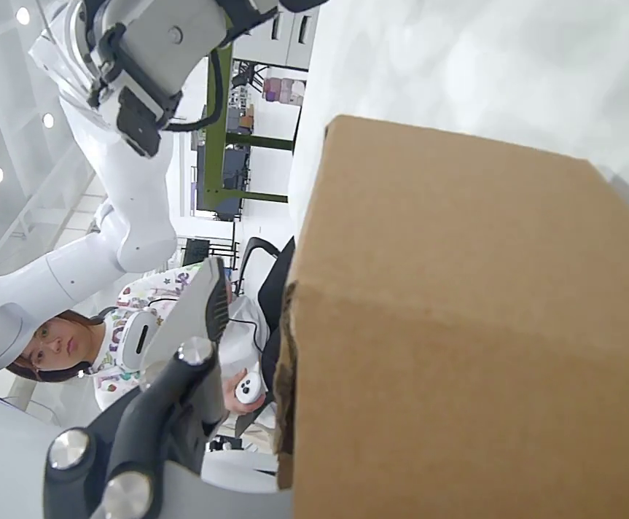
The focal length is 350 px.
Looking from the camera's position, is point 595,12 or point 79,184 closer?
point 595,12

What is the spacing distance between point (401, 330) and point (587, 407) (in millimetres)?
31

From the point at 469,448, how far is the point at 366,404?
0.02 m

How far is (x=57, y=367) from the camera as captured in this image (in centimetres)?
74.5

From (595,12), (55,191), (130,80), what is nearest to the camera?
(595,12)

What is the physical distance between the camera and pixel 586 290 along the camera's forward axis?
0.216 ft

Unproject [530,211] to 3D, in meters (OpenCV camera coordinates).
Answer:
(0.050, -0.012, 0.084)

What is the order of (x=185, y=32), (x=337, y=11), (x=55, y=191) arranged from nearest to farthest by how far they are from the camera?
(x=185, y=32) → (x=337, y=11) → (x=55, y=191)

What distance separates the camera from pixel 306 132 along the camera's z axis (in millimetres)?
522

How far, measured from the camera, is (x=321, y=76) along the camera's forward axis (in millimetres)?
443

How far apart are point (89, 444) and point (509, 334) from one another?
8.1 cm

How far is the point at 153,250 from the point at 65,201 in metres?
5.80

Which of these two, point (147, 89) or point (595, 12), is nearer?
point (595, 12)

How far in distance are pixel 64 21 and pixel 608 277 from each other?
1.066 feet

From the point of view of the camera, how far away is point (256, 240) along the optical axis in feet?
3.42

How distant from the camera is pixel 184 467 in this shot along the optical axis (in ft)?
0.22

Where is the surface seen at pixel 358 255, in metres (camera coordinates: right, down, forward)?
(0.008, -0.001, 0.062)

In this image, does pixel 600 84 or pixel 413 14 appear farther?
pixel 413 14

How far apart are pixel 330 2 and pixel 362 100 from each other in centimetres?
19.9

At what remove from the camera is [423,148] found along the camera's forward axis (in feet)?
0.33

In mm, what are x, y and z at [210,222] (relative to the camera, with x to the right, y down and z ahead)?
(-1557, -586, 5034)

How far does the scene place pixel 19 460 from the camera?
335 millimetres

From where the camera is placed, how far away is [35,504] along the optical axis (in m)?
0.32
